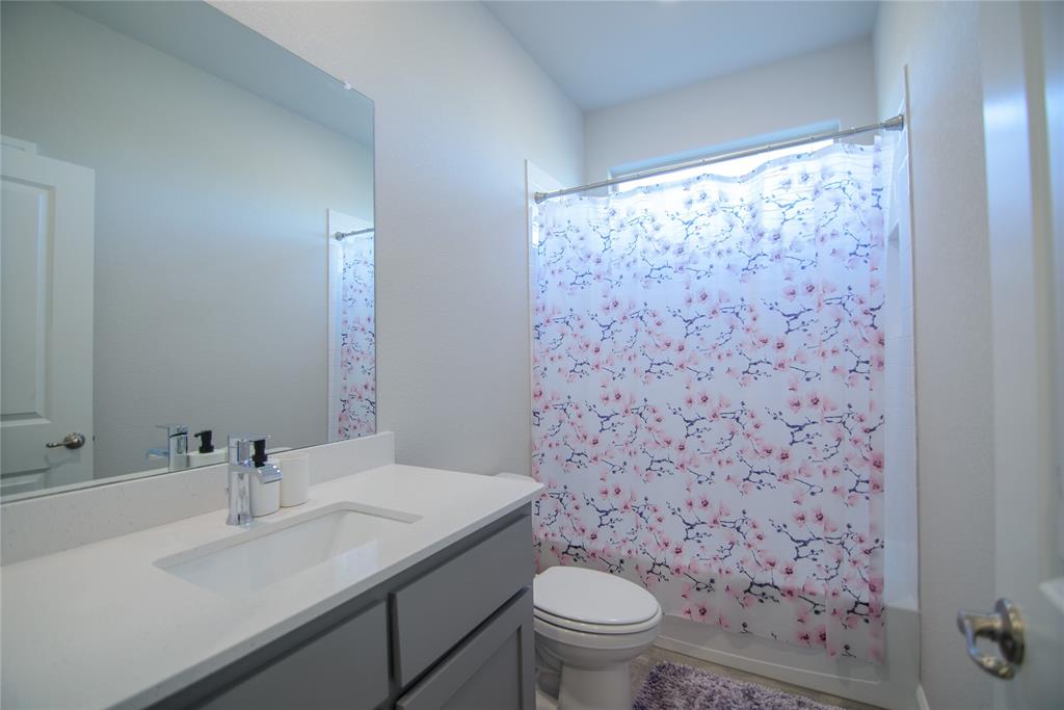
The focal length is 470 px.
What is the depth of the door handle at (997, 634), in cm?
53.4
